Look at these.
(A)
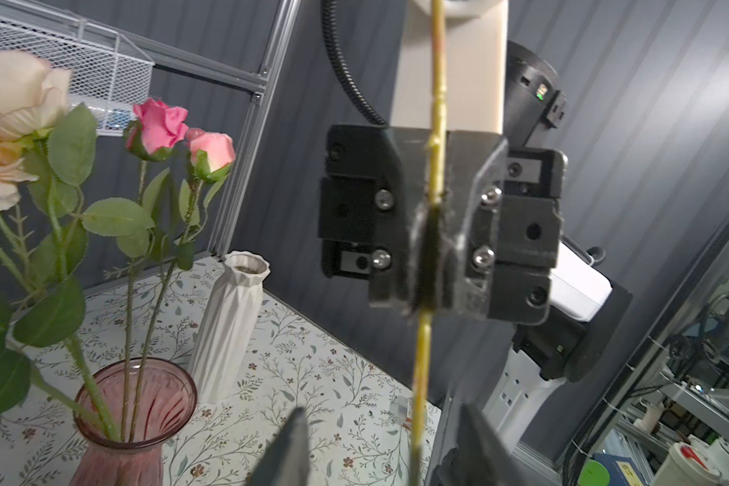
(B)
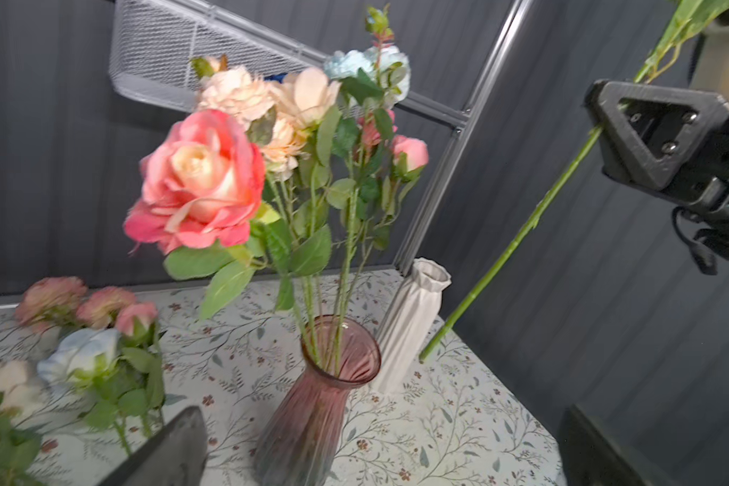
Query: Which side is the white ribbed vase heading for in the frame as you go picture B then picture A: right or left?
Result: left
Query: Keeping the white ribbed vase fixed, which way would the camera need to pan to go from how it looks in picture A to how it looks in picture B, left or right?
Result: left
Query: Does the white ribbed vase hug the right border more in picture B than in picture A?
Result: yes
